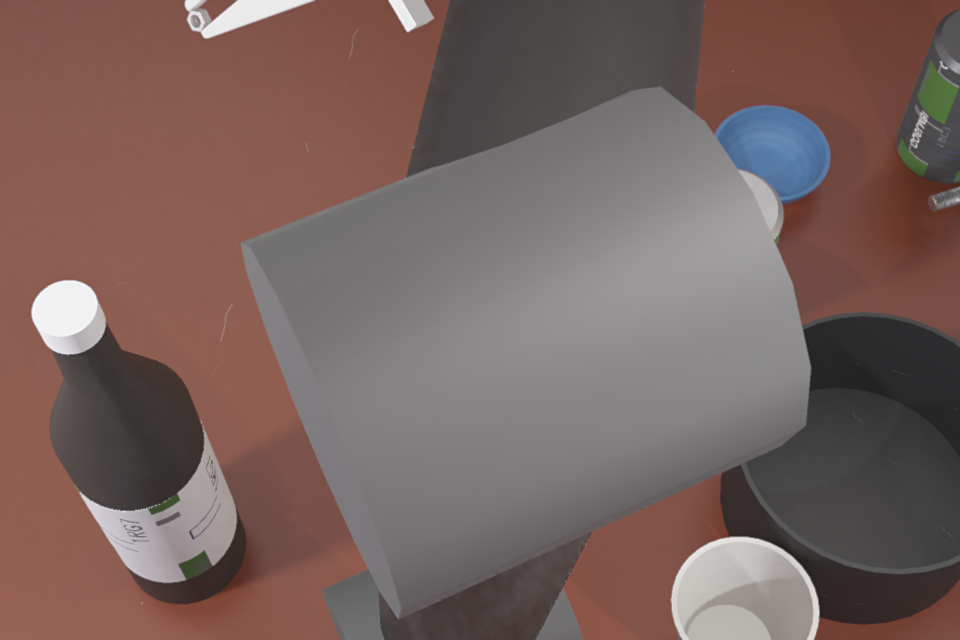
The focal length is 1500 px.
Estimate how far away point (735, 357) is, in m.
0.315
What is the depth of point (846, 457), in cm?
97.5
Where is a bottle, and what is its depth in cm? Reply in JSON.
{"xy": [138, 454], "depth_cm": 77.0}
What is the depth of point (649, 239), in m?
0.309
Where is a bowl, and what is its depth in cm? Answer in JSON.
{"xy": [777, 149], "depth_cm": 109.9}
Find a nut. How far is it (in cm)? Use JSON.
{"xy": [203, 19], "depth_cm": 71.7}
